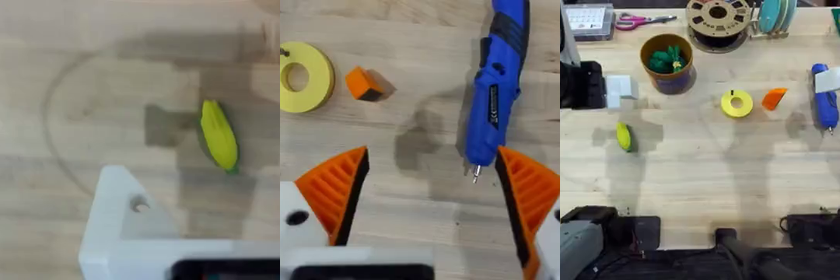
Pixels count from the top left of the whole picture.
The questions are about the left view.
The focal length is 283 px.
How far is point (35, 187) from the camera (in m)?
0.36
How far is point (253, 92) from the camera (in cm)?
34.8
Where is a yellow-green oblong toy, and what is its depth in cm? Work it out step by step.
Position in the image: (219, 136)
Edge pixels: (205, 142), (233, 131)
Span in the image = sqrt((233 - 205)^2 + (142 - 131)^2) = 30 px
Actual span: about 3.5 cm
Distance from the camera = focal length * actual span / span in the image = 283 * 3.5 / 30 = 33.0 cm
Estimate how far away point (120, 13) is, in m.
0.34
